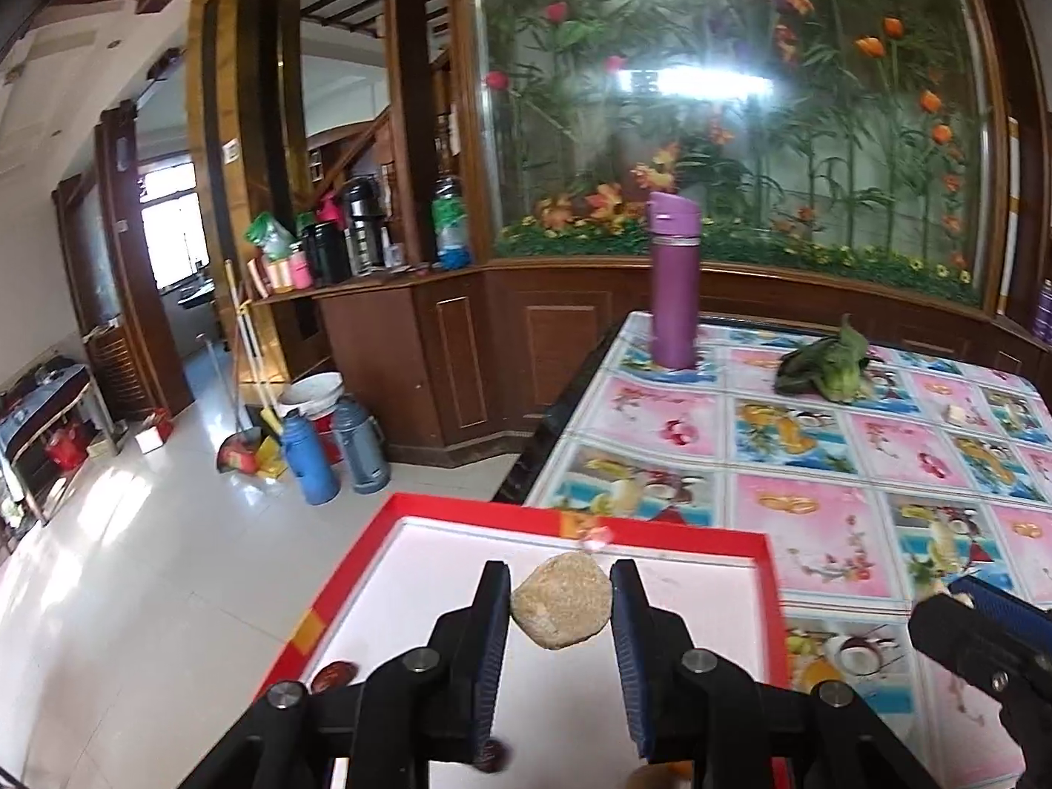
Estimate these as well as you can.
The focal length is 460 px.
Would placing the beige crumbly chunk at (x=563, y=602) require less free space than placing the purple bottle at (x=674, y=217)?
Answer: Yes.
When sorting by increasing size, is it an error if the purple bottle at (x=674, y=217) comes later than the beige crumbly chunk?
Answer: No.
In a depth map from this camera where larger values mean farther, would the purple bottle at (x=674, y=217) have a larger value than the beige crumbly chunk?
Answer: Yes.
